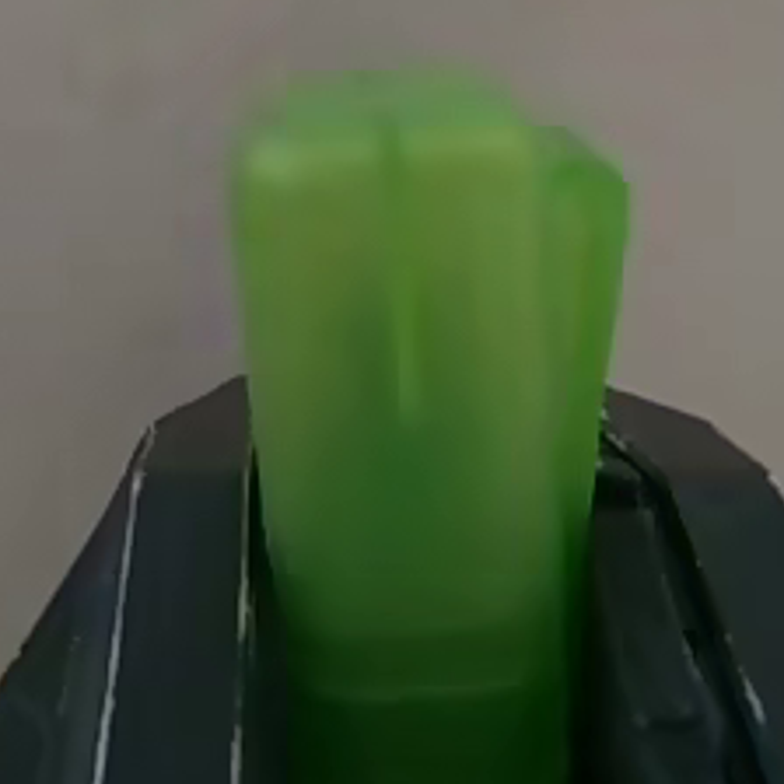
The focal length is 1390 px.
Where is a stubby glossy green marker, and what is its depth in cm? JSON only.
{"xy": [432, 239], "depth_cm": 6.3}
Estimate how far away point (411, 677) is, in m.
0.068
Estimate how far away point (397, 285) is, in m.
0.063
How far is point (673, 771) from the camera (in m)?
0.059
